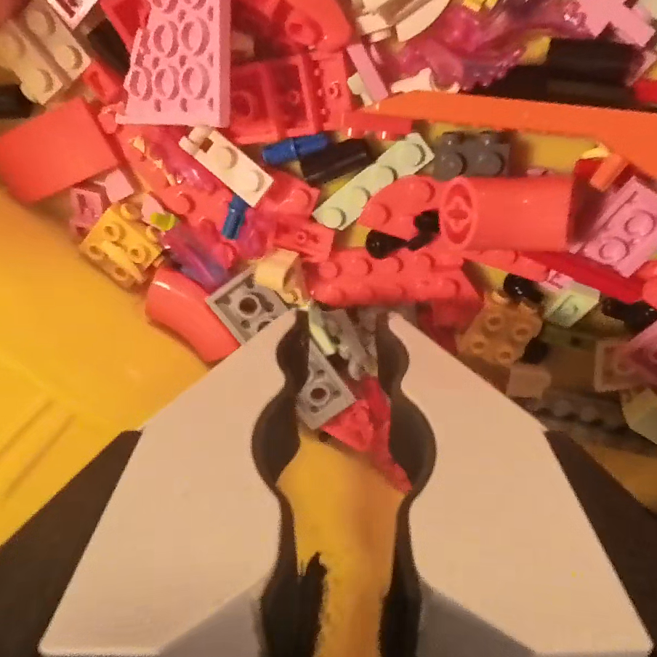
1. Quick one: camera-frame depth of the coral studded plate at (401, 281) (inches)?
That's 5.9 in.
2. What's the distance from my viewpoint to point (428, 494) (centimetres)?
8.1 cm.
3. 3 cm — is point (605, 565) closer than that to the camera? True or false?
False.
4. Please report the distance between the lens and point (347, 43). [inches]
It's roughly 5.0 in from the lens.
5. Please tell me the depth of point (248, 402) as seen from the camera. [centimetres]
Point (248, 402) sits about 10.2 cm away.
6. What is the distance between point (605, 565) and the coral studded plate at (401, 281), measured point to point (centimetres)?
~9.1 cm
